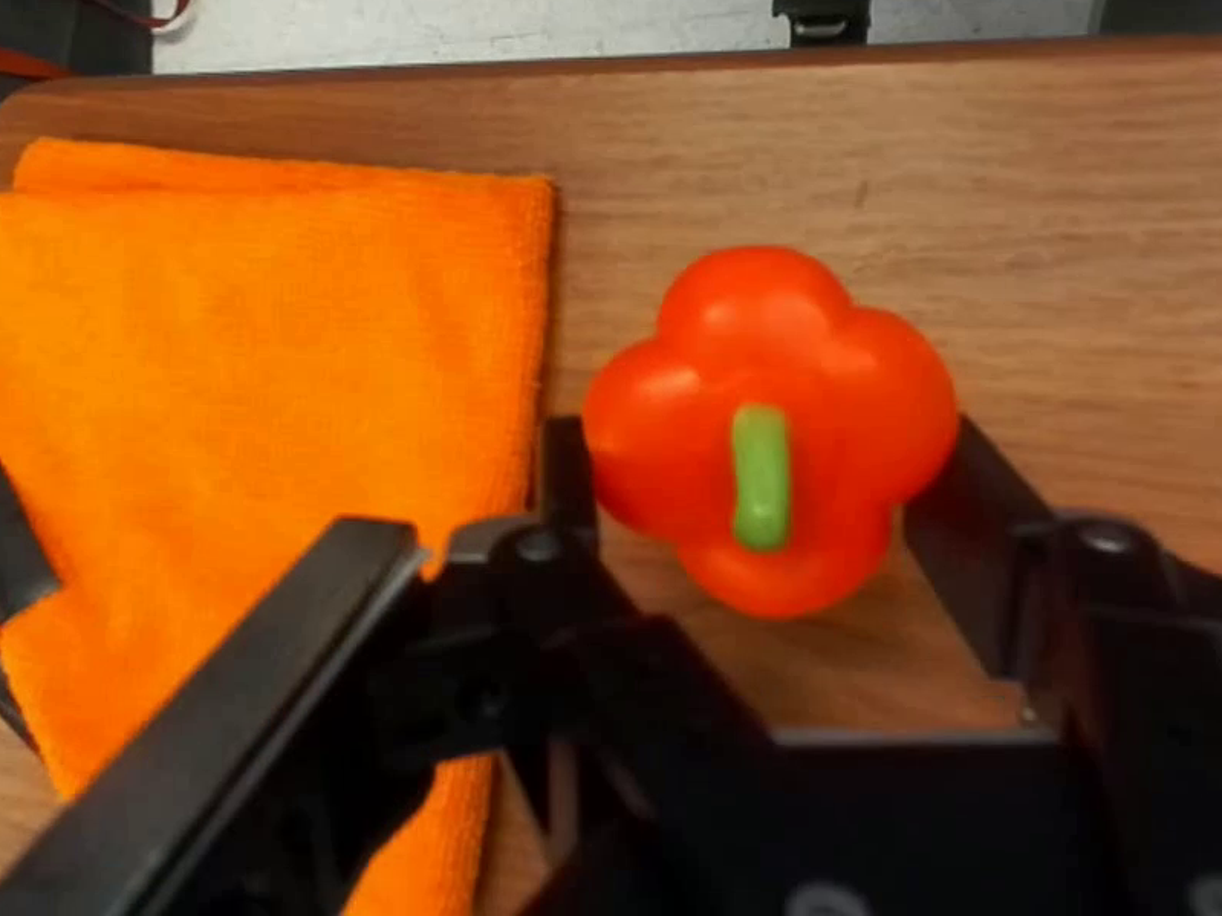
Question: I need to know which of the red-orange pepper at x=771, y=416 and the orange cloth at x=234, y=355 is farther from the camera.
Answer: The orange cloth

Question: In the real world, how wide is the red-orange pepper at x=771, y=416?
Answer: Approx. 4.0 centimetres

